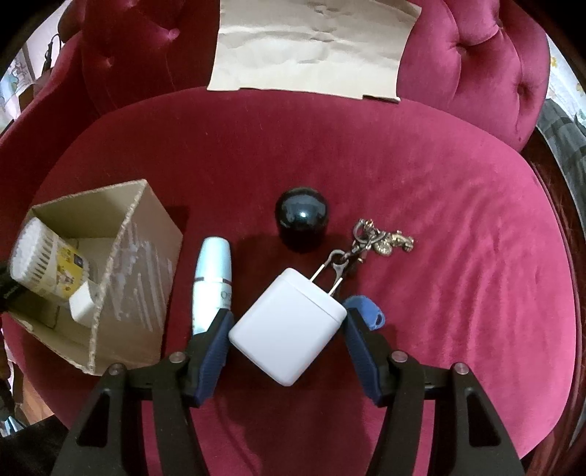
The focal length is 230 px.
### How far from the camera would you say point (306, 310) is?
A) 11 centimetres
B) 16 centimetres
A) 11 centimetres

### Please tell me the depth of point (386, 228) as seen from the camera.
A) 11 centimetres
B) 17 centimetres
B) 17 centimetres

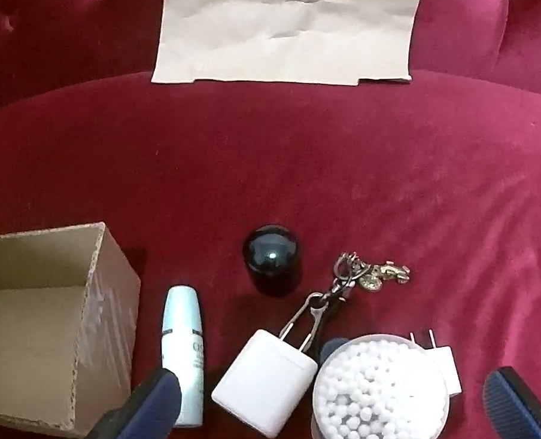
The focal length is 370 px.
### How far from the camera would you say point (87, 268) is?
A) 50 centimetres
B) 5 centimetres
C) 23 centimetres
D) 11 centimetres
C) 23 centimetres

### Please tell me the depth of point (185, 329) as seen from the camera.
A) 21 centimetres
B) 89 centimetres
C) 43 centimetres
A) 21 centimetres

